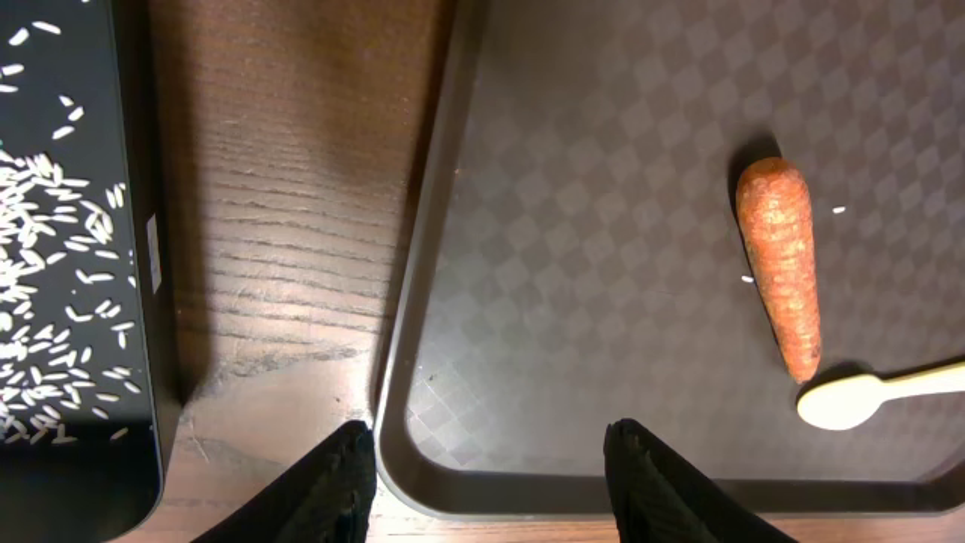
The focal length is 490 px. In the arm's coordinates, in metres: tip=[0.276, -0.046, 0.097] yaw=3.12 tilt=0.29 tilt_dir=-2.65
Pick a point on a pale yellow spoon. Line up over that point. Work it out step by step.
Pale yellow spoon: pixel (839, 404)
Going straight down, the gripper lands at: (416, 279)
Gap right in the picture: about 0.229 m
Gap up in the picture: about -0.088 m
Picture right, in the arm's axes = (cos(yaw), sin(yaw)) = (cos(3.12), sin(3.12)) = (-1.000, 0.022)
Picture up, in the arm's axes = (-sin(yaw), cos(yaw)) = (-0.022, -1.000)
Move = gap right * picture right + gap up * picture up = 0.229 * (-1.000, 0.022) + (-0.088) * (-0.022, -1.000) = (-0.227, 0.093) m
Target = tip + move = (0.276, -0.046) + (-0.227, 0.093) = (0.049, 0.047) m
Distance to move = sqrt((-0.227)^2 + 0.093^2) = 0.245 m
Lined up before the move (within 0.02 m)? 0.245 >= 0.02, so no
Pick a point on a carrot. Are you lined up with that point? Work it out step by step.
Carrot: pixel (772, 189)
Going straight down, the gripper lands at: (416, 279)
Gap right in the picture: about 0.136 m
Gap up in the picture: about 0.035 m
Picture right, in the arm's axes = (cos(yaw), sin(yaw)) = (cos(3.12), sin(3.12)) = (-1.000, 0.022)
Picture up, in the arm's axes = (-sin(yaw), cos(yaw)) = (-0.022, -1.000)
Move = gap right * picture right + gap up * picture up = 0.136 * (-1.000, 0.022) + 0.035 * (-0.022, -1.000) = (-0.137, -0.032) m
Target = tip + move = (0.276, -0.046) + (-0.137, -0.032) = (0.139, -0.078) m
Distance to move = sqrt((-0.137)^2 + (-0.032)^2) = 0.141 m
Lined up (within 0.02 m)? 0.141 >= 0.02, so no
